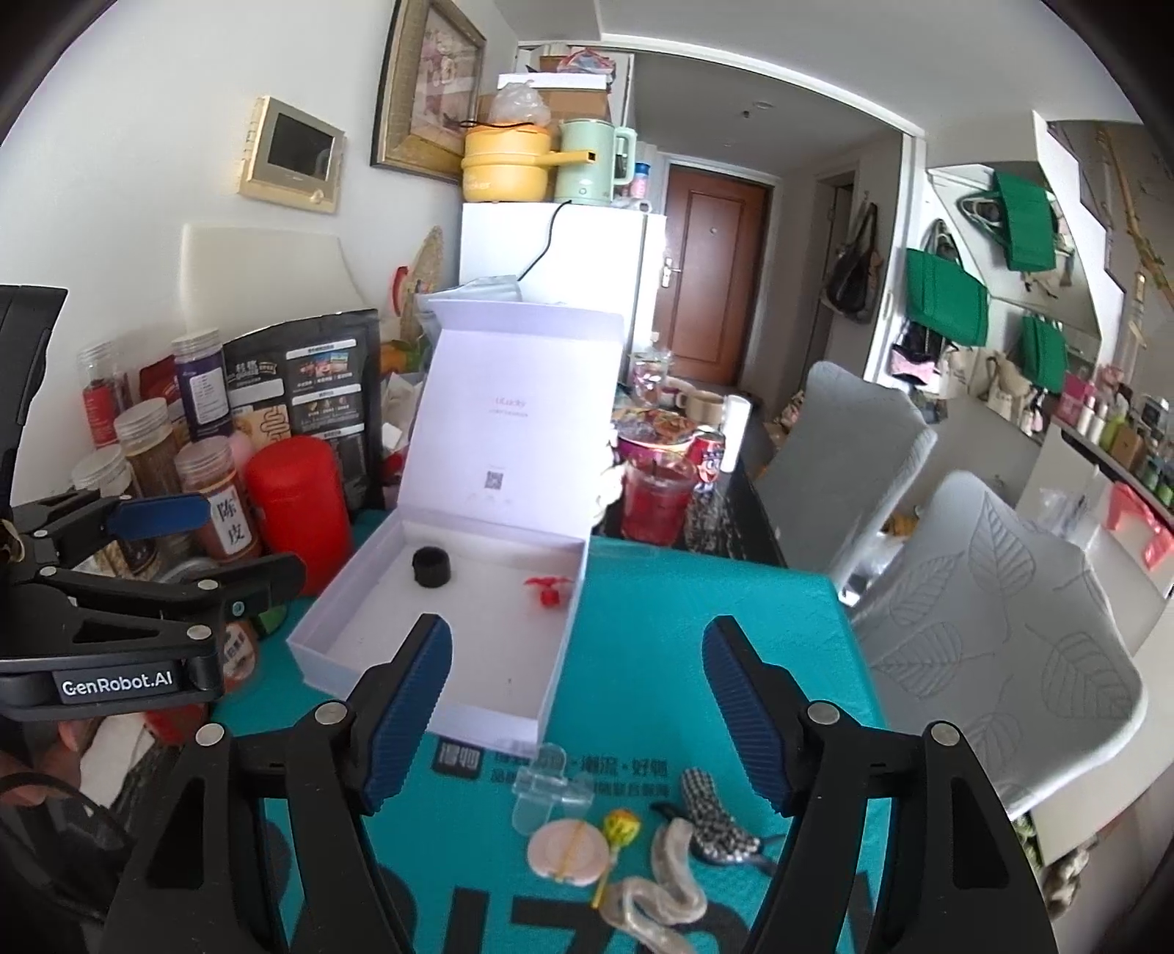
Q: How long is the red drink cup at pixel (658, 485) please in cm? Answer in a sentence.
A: I make the red drink cup at pixel (658, 485) about 11 centimetres.
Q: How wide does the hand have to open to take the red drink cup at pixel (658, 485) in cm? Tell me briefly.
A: 8 centimetres, roughly.
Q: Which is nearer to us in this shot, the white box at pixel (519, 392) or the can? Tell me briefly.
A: the white box
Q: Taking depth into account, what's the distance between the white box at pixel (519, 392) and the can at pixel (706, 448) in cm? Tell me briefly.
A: Roughly 32 centimetres in a straight line.
